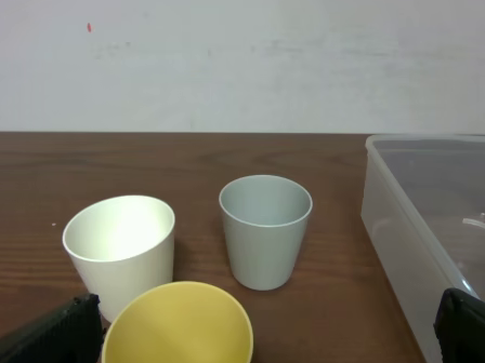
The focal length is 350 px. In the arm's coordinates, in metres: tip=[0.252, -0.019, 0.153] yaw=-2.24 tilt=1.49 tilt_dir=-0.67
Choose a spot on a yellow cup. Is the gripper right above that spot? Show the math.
Yellow cup: pixel (179, 335)
Where the gripper would land: below the image
Gap right in the image ≈ -0.045 m
Gap up in the image ≈ 0.079 m
Image right, in the arm's axes = (cos(yaw), sin(yaw)) = (cos(-2.24), sin(-2.24)) = (-0.620, -0.784)
Image up, in the arm's axes = (-sin(yaw), cos(yaw)) = (0.784, -0.620)
Move = gap right * image right + gap up * image up = -0.045 * (-0.620, -0.784) + 0.079 * (0.784, -0.620) = (0.090, -0.014) m
New position = tip + move = (0.252, -0.019) + (0.090, -0.014) = (0.342, -0.033) m
Length of the move = sqrt(0.090^2 + (-0.014)^2) = 0.091 m
Lined up (within 0.02 m)? 0.091 >= 0.02, so no
